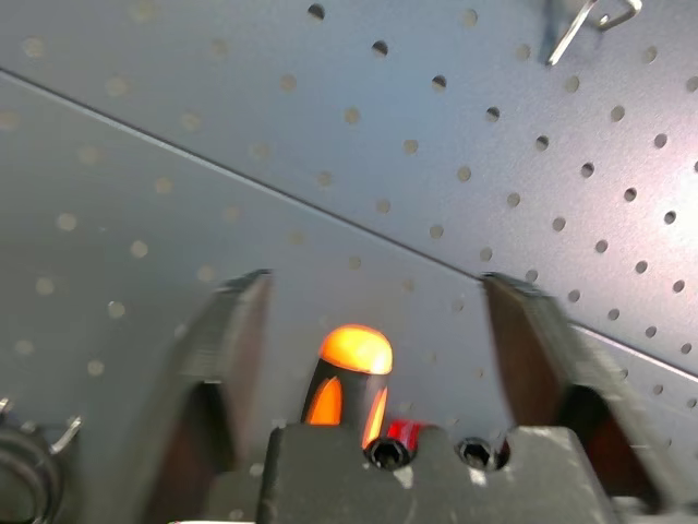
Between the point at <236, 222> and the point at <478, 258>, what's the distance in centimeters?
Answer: 9.7 cm
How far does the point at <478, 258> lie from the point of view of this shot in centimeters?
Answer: 17.5 cm
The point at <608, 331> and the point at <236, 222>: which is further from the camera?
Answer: the point at <608, 331>
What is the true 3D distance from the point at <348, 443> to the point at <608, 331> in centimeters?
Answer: 17.9 cm
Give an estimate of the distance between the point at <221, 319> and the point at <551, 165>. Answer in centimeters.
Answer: 14.3 cm
